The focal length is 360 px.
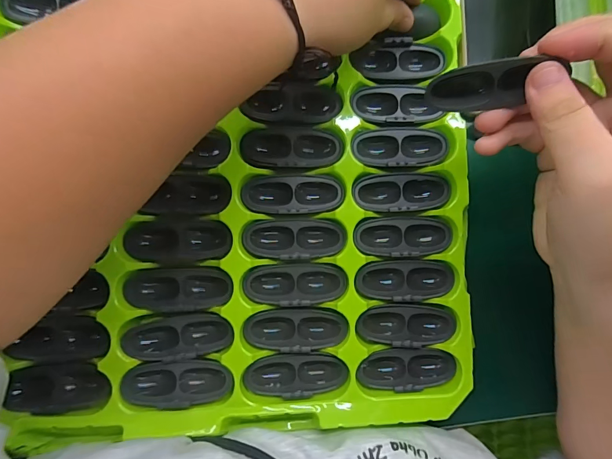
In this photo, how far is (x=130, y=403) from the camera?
243mm

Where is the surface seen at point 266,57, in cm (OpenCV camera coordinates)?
(-1.7, -7.6, 16.4)

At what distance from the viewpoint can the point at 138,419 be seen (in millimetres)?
239

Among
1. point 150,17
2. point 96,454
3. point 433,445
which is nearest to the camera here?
point 150,17

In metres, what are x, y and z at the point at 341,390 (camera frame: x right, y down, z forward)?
(0.025, 0.107, 0.239)

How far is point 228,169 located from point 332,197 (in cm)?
7.2

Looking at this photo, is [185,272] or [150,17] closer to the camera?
[150,17]

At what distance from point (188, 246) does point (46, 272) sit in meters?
0.09

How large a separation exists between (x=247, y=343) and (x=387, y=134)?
172 millimetres

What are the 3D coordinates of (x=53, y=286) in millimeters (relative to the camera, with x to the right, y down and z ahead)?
(-117, 27, 184)

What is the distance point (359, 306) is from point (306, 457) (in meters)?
0.09

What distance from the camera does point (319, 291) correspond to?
248mm

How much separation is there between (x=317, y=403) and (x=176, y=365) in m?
0.10

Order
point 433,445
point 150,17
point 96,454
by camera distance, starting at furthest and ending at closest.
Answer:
point 433,445 > point 96,454 > point 150,17

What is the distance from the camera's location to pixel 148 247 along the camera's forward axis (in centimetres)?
25.3

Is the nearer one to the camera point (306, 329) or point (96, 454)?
point (96, 454)

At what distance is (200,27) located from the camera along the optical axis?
0.15 metres

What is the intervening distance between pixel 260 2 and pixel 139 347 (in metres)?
0.21

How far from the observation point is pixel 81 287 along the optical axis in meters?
0.26

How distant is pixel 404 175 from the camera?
9.75 inches

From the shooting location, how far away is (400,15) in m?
0.23

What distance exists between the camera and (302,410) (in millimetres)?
236
